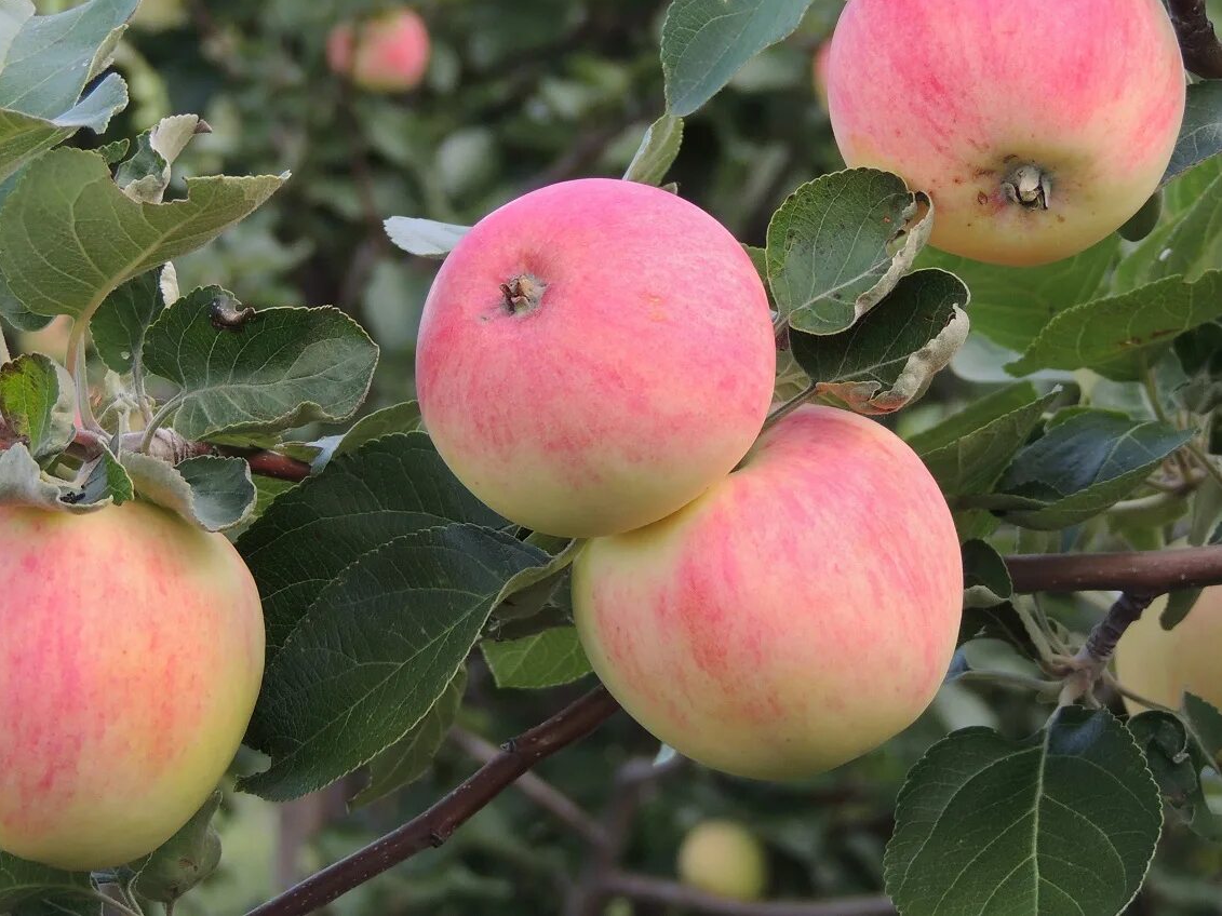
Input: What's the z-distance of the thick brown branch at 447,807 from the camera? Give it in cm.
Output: 48.9 cm.
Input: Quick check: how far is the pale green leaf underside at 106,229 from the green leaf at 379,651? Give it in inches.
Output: 3.9 in.
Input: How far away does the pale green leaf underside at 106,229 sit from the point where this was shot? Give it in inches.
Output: 17.5 in.
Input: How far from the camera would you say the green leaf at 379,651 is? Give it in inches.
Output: 18.1 in.
